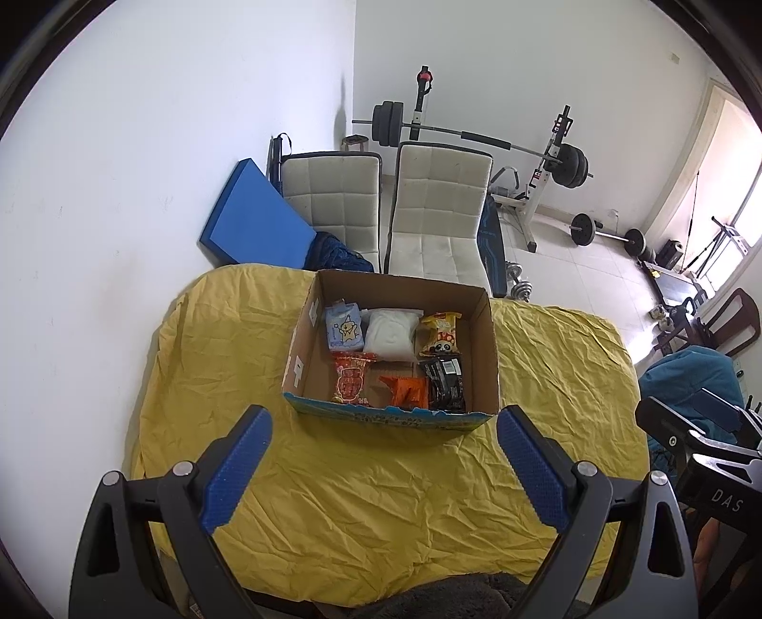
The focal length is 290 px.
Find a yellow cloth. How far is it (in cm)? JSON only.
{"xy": [350, 514], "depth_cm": 40.0}
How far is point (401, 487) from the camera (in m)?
0.435
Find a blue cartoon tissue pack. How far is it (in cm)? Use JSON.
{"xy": [342, 316], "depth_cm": 55.7}
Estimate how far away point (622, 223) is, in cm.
202.5
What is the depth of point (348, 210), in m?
1.033
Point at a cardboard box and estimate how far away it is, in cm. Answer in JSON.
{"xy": [308, 385], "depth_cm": 52.1}
